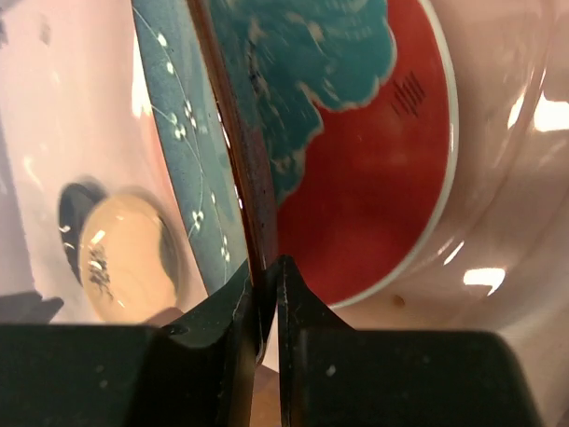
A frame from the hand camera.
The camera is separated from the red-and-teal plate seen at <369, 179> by 203 millimeters.
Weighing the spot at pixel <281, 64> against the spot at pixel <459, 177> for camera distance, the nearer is the spot at pixel <459, 177>.
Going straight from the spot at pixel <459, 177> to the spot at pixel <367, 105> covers 59 millimeters.
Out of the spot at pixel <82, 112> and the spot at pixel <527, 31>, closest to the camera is the spot at pixel <527, 31>.
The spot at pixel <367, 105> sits 194 millimeters from the camera.
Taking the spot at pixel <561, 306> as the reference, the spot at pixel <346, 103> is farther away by 39 millimeters.
